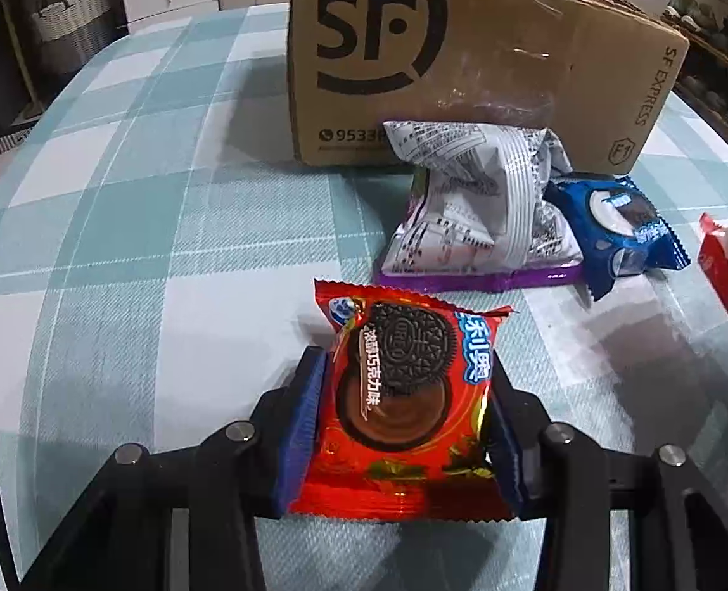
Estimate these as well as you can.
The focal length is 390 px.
- So how far is the crumpled silver bag near x=475, y=201 from the tabletop near x=146, y=214 (meters)? No need to be exact. Return JSON.
- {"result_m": 0.18}
- Of the point at x=312, y=488 and the open cardboard box near x=475, y=57, is the latter farther from the camera? Return JSON.
- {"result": true}
- Which sits further from the lens, the red cookie packet near x=407, y=397 or the crumpled silver bag near x=475, y=201? Return JSON.
- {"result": "crumpled silver bag"}
- Hey, which is nearer the camera, the tabletop near x=146, y=214 or the blue cookie packet near x=619, y=234? Return JSON.
- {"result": "blue cookie packet"}
